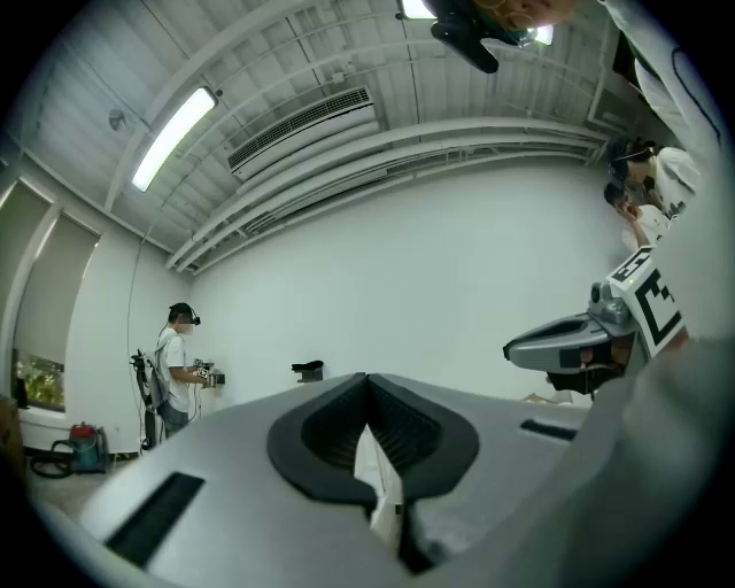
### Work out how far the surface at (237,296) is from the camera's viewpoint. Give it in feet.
5.6 ft.

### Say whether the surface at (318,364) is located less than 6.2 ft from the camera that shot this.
Yes.

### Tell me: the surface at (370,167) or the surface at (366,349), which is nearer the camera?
The surface at (366,349).

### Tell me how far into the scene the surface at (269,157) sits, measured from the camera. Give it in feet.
3.9 ft.

